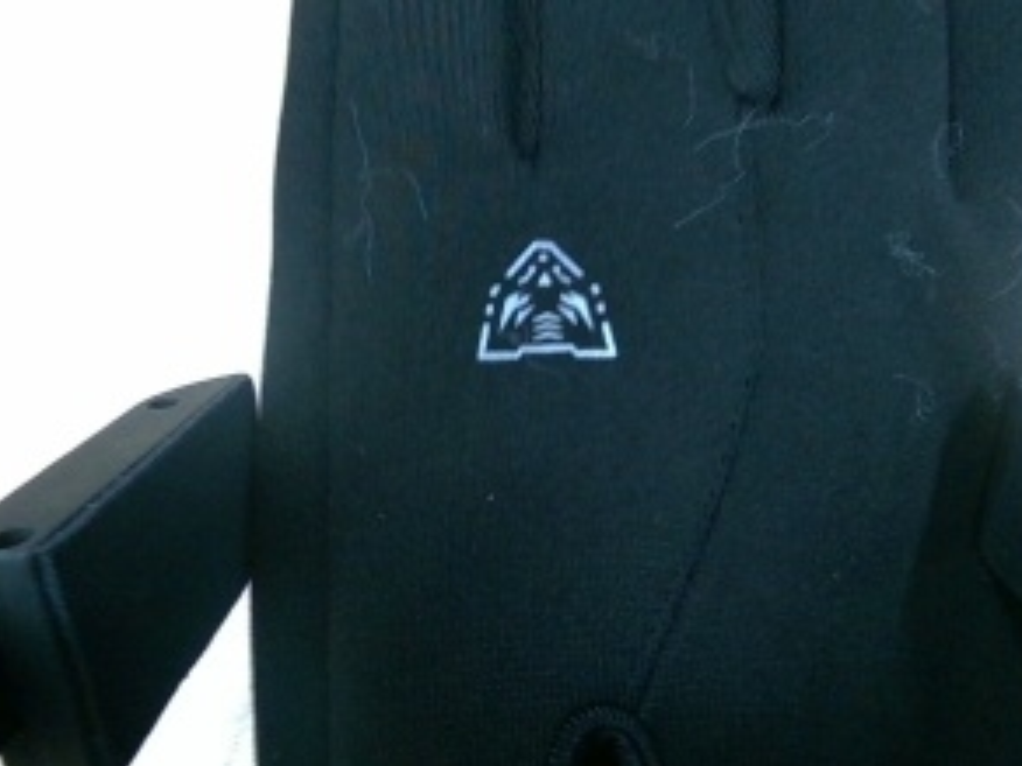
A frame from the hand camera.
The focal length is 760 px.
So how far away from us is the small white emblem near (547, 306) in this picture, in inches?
3.6 inches from the camera.
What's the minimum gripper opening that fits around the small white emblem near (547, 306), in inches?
I'd say 0.6 inches.
